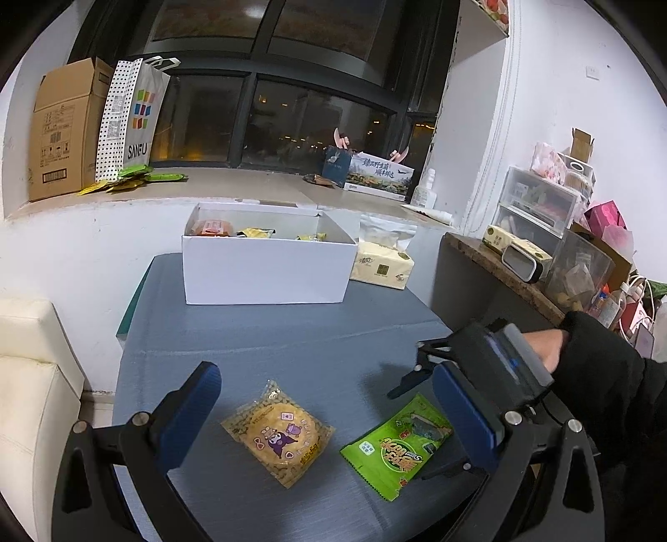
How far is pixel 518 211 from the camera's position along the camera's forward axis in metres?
0.732

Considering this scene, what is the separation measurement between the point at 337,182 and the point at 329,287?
62.3 cm

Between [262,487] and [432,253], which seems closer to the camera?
[262,487]

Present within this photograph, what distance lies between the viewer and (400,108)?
0.970 m

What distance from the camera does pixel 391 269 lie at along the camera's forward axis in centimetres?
54.8

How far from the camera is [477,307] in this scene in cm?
117.5

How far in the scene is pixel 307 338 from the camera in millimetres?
376

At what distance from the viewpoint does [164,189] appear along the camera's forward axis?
48.1cm

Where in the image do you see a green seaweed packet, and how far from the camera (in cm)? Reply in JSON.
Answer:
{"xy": [398, 444], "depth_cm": 23.5}

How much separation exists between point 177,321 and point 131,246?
27.7cm

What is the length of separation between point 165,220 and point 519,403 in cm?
61.7

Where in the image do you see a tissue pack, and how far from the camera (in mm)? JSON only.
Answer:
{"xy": [381, 266], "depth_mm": 544}

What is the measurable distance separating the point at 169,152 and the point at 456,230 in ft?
3.744

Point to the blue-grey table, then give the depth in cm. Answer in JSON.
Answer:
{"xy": [292, 342], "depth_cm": 36.2}

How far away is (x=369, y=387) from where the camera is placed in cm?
31.9

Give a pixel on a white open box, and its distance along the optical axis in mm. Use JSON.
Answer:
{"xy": [267, 266], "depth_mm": 384}

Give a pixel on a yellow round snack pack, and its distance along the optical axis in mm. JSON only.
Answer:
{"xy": [278, 432], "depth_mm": 213}

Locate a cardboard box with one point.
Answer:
[63,129]

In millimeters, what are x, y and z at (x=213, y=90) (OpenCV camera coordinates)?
(-451, -774, 700)

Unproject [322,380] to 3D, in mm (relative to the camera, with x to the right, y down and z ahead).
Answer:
(-8, 117, 314)

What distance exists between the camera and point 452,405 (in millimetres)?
85

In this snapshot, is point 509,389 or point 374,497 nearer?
point 509,389

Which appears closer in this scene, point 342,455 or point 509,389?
point 509,389
